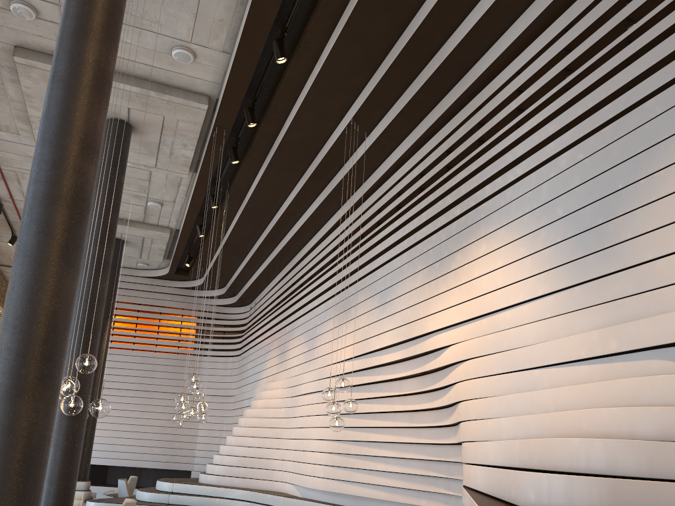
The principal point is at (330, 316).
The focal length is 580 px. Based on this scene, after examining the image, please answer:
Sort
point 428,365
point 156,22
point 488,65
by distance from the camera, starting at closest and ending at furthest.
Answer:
point 488,65 → point 428,365 → point 156,22

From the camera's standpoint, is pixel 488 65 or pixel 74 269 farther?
pixel 488 65

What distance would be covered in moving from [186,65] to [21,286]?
189 inches

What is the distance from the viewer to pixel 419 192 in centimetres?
673

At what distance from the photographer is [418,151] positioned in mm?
6887

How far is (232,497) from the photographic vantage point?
32.7 ft

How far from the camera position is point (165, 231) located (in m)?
12.6

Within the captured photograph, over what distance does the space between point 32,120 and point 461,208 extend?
6.45 metres

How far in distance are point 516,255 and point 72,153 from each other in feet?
10.9

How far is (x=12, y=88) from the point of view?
7.87 meters

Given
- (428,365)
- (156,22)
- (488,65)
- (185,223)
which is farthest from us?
(185,223)

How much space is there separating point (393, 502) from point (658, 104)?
5.45m

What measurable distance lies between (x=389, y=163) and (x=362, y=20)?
203 cm

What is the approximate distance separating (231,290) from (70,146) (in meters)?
11.9

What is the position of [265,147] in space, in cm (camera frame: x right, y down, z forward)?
(-97, -249, 860)

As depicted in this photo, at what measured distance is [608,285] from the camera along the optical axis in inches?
148

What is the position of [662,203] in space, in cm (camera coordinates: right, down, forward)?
(196, -67, 344)

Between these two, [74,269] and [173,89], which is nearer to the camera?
[74,269]

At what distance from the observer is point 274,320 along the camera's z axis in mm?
12193

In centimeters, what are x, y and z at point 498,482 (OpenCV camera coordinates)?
(99, 98, 342)

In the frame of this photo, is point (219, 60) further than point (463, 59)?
Yes

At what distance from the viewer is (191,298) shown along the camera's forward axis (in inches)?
638

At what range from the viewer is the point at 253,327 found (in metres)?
14.5
